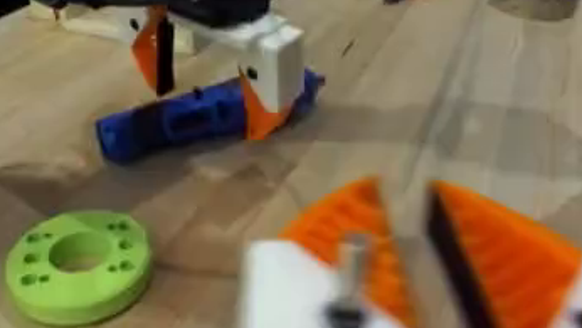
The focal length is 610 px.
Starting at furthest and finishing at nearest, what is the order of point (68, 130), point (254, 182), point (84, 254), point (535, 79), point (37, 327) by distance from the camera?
1. point (535, 79)
2. point (68, 130)
3. point (254, 182)
4. point (84, 254)
5. point (37, 327)

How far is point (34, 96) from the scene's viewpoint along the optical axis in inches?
22.80

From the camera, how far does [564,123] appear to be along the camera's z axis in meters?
0.578

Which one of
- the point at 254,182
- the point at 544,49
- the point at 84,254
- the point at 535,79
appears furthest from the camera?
the point at 544,49

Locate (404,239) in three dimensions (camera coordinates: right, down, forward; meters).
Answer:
(0.079, 0.053, 0.433)

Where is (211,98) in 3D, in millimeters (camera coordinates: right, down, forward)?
(-66, -54, 500)

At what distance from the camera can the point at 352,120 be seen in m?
0.565

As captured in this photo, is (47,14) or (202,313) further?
(47,14)

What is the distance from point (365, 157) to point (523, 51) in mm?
306

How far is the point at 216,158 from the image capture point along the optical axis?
0.504 meters

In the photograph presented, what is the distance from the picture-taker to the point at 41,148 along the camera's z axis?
0.506m

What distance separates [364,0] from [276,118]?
1.472ft

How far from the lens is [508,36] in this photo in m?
0.746

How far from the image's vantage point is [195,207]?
0.451 metres

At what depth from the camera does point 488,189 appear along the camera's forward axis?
0.487m

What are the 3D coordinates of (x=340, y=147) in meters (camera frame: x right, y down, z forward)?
(0.042, -0.015, 0.527)

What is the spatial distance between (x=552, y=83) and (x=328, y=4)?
30.7cm

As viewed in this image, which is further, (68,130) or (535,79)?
(535,79)

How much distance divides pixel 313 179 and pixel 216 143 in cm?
9.4

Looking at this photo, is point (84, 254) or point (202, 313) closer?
point (202, 313)

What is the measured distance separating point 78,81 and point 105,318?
1.052 ft

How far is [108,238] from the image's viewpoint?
1.277 ft

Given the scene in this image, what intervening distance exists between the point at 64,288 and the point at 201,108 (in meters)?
0.192
